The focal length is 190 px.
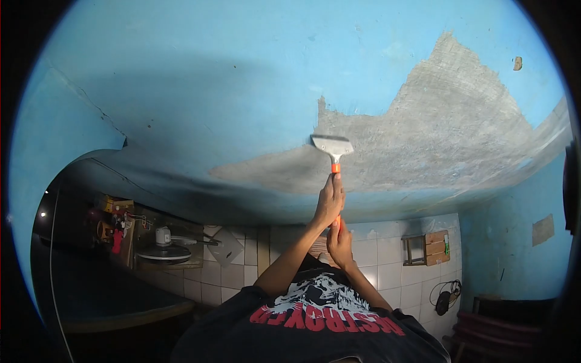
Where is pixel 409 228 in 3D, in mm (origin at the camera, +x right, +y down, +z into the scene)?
(1292, 464, 1762)

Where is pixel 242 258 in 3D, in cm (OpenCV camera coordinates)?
(-54.7, 76.4, 185.0)

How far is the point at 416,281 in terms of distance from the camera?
5.141 feet

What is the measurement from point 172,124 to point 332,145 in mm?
395

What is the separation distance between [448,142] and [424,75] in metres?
0.311

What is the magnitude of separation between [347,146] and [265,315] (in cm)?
40.9

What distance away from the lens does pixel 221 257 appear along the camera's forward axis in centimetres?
184.6

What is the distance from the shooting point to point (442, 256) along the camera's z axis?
117.6 cm

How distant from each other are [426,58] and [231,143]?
48.7 centimetres

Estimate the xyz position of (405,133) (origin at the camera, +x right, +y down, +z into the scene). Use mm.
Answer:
(292, -142, 410)

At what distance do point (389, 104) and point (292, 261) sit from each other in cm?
41.9

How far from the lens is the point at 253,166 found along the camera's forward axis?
612 mm

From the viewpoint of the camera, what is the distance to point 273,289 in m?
0.421

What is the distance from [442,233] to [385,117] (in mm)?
1589

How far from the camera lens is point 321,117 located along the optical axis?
38.4 cm

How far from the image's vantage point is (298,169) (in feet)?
2.125

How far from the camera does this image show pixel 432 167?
0.588 m

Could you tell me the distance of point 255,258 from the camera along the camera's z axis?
6.142 ft
